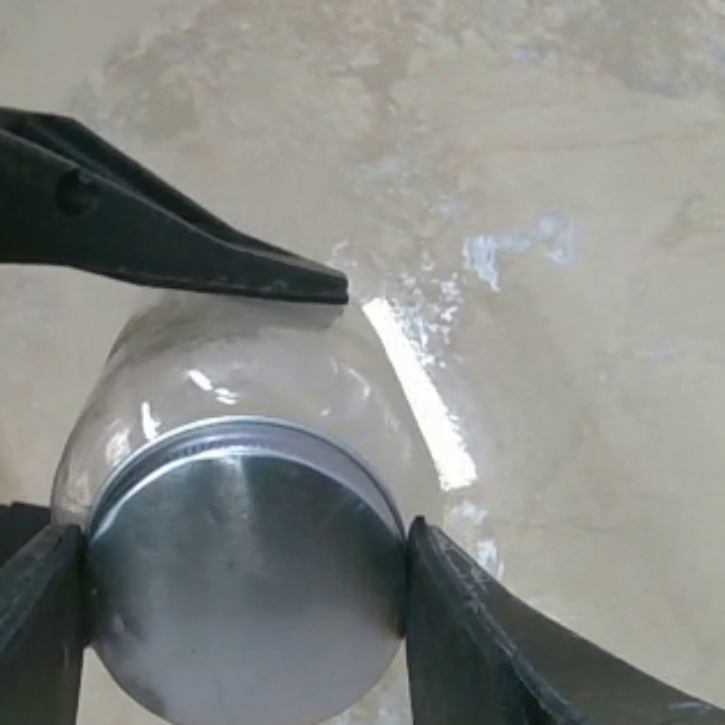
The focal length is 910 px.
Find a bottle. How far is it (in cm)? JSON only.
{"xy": [245, 481], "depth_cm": 13.6}
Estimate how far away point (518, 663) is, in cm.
8.9
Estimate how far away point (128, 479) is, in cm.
13.9
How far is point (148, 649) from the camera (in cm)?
14.6
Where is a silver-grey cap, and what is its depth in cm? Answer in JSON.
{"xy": [245, 539], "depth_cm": 13.9}
